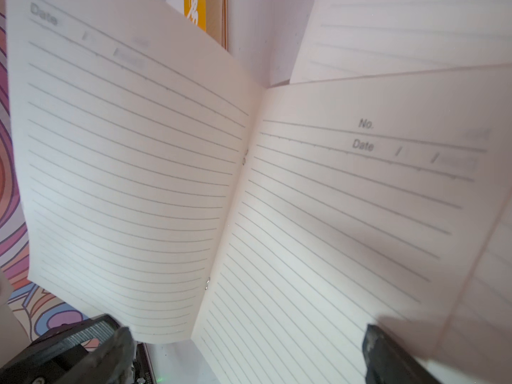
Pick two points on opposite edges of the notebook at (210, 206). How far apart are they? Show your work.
Physical span ≈ 23.7 cm
Opposite edges: (17, 176), (484, 249)
Span in pixels = sqrt((484 - 17)^2 + (249 - 176)^2) = 473 px
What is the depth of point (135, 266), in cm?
17.2
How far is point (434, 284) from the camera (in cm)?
8.6
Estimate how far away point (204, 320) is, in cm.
22.6
